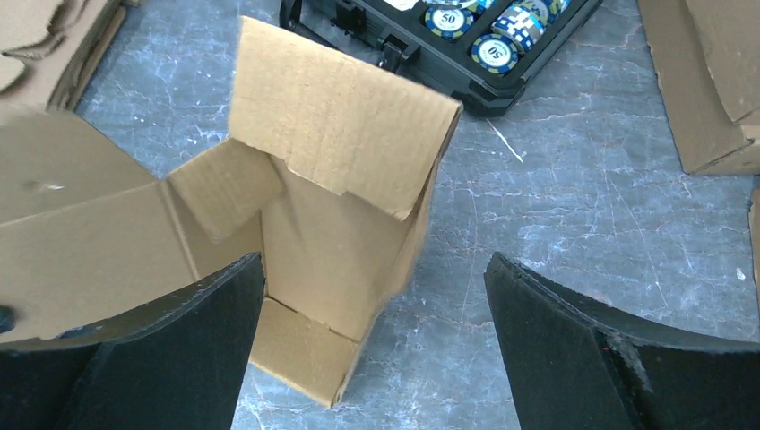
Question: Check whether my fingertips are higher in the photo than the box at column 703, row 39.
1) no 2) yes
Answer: 1)

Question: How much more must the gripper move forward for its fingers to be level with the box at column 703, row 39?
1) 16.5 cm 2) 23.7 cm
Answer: 2)

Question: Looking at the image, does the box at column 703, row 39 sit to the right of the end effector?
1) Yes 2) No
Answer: 1)

